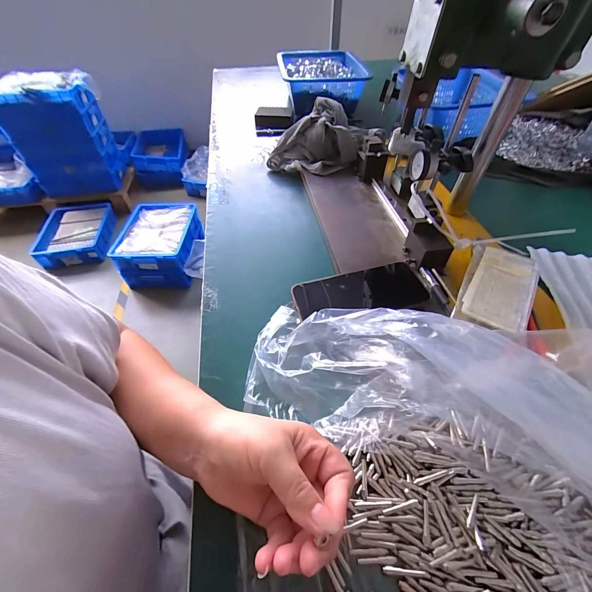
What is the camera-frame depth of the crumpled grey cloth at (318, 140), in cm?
63.1
